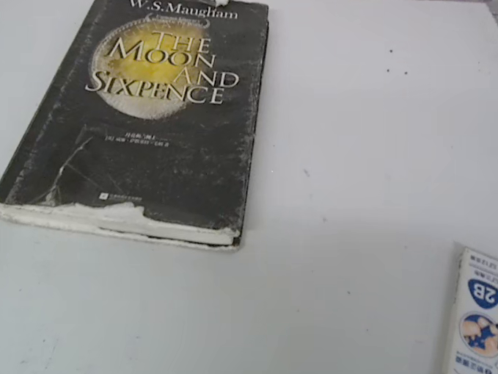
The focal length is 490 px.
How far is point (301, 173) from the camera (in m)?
0.35
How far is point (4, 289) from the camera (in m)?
0.28
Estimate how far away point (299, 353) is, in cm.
26.8
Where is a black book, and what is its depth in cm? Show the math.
Position in the image: (133, 155)
Opposite edges: (43, 99), (254, 128)
Apparent span = sqrt((254 - 43)**2 + (128 - 99)**2) = 213 px
True span ~ 15.0 cm
Depth = focal length * true span / apparent span = 490 * 15.0 / 213 = 34.5 cm
